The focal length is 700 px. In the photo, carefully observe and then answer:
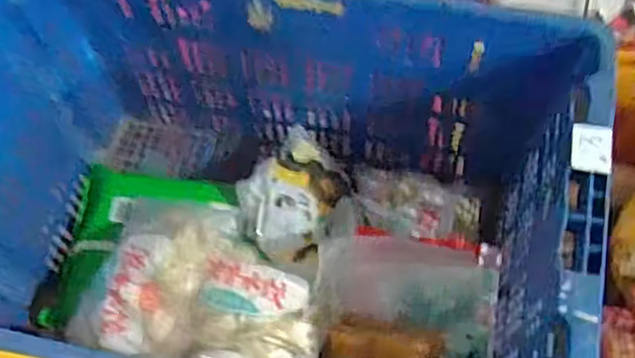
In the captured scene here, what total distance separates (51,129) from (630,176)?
786 mm

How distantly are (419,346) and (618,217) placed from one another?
462 mm

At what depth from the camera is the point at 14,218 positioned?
75.1cm

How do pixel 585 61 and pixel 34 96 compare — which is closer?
pixel 585 61

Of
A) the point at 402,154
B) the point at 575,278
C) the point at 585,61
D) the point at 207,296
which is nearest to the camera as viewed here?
the point at 575,278

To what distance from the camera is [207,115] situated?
900 mm

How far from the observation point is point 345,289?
0.72m

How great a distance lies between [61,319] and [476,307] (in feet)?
1.50

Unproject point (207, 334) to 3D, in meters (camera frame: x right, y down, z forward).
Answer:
(-0.110, 0.156, 0.695)

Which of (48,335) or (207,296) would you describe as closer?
(207,296)

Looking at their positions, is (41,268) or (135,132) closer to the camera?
(41,268)

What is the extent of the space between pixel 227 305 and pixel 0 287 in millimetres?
253

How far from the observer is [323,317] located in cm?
72.3

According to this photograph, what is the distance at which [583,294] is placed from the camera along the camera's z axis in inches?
20.28

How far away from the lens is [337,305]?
0.72 m

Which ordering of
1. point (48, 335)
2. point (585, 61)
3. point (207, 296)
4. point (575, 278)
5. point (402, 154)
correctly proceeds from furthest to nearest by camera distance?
point (402, 154) → point (48, 335) → point (207, 296) → point (585, 61) → point (575, 278)

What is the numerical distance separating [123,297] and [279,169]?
220 mm

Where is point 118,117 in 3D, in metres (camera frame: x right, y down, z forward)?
(-0.259, -0.080, 0.907)

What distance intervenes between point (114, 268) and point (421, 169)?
0.39m

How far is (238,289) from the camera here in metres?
0.70

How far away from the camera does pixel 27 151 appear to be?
0.76 meters

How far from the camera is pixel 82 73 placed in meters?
0.82

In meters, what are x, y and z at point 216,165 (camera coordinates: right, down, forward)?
(-0.135, -0.018, 0.931)
